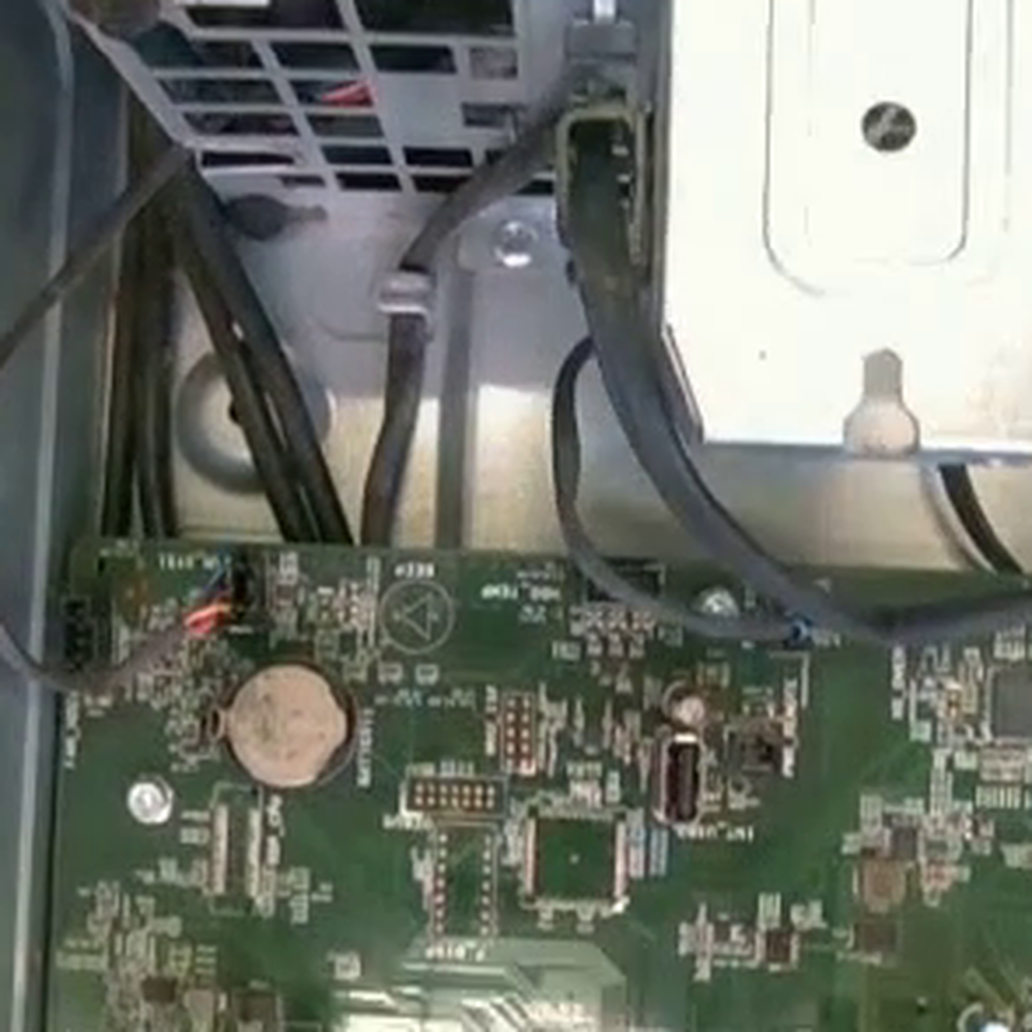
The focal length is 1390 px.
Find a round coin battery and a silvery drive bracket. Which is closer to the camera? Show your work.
Round coin battery: at (285, 725), depth ≈ 22.8 cm
Silvery drive bracket: at (883, 169), depth ≈ 15.3 cm
Compare the depths: 15.3 < 22.8
Closer to the camera: silvery drive bracket
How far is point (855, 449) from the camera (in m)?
0.154
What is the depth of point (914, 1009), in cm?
22.9
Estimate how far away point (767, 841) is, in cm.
23.1
